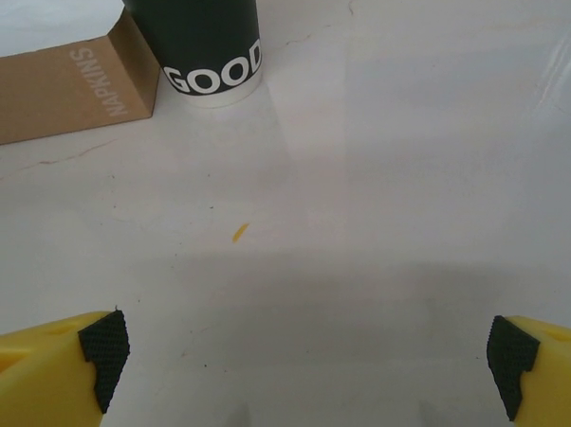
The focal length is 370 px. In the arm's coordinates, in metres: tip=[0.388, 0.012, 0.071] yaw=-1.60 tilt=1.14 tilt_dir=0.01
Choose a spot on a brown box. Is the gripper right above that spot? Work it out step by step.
Brown box: at (98, 81)
Going straight down, the gripper lands at: (320, 385)
Error right in the picture ≈ -0.128 m
Error up in the picture ≈ 0.161 m
Picture right, in the arm's axes = (cos(yaw), sin(yaw)) = (cos(-1.60), sin(-1.60)) = (-0.029, -1.000)
Picture up, in the arm's axes = (-sin(yaw), cos(yaw)) = (1.000, -0.029)
Move = error right · picture right + error up · picture up = -0.128 · (-0.029, -1.000) + 0.161 · (1.000, -0.029) = (0.165, 0.123) m
New position = tip + move = (0.388, 0.012) + (0.165, 0.123) = (0.553, 0.135) m
Length of the move = √(0.165² + 0.123²) = 0.206 m
Lined up (within 0.02 m)? 0.206 ≥ 0.02, so no
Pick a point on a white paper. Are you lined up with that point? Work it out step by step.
White paper: at (49, 9)
Going straight down, the gripper lands at: (320, 385)
Error right in the picture ≈ -0.187 m
Error up in the picture ≈ 0.241 m
Picture right, in the arm's axes = (cos(yaw), sin(yaw)) = (cos(-1.60), sin(-1.60)) = (-0.029, -1.000)
Picture up, in the arm's axes = (-sin(yaw), cos(yaw)) = (1.000, -0.029)
Move = error right · picture right + error up · picture up = -0.187 · (-0.029, -1.000) + 0.241 · (1.000, -0.029) = (0.246, 0.180) m
New position = tip + move = (0.388, 0.012) + (0.246, 0.180) = (0.634, 0.192) m
Length of the move = √(0.246² + 0.180²) = 0.305 m
Lined up (within 0.02 m)? 0.305 ≥ 0.02, so no
